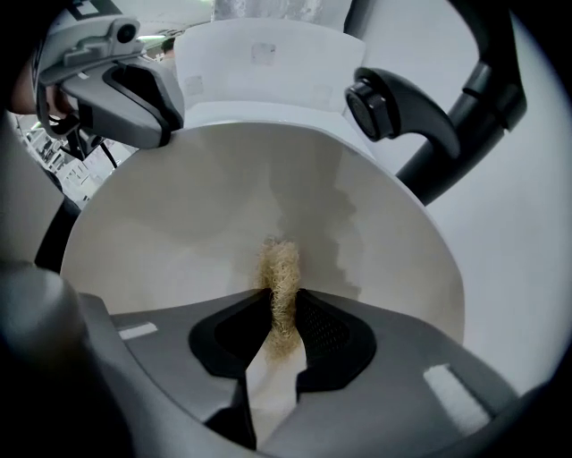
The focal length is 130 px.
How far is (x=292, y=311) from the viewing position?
0.318 feet

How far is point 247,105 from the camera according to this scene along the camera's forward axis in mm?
272

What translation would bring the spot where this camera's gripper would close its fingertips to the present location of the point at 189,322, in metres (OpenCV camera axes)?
(-0.038, -0.008, -0.061)

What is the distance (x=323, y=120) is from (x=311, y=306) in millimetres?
381

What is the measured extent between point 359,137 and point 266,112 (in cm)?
22.5

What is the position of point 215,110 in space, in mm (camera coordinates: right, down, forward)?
(-181, -284, 252)

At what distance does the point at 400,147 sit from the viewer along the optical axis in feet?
0.55

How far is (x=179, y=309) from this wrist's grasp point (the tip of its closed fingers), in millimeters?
75

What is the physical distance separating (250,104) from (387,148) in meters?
0.34

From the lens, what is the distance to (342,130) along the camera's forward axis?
26.7 centimetres

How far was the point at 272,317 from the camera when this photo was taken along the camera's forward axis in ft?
0.32

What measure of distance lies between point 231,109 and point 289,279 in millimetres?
388

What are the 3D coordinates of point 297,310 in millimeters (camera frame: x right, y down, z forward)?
(7, 69, 97)

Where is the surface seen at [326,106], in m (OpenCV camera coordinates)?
(0.109, -0.338, 0.304)

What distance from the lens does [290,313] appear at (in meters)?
0.10

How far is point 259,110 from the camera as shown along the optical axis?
266 millimetres

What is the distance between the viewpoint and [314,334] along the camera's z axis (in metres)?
0.07

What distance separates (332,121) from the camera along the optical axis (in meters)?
0.29

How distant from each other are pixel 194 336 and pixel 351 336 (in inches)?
2.51

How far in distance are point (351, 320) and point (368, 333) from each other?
0.036 feet
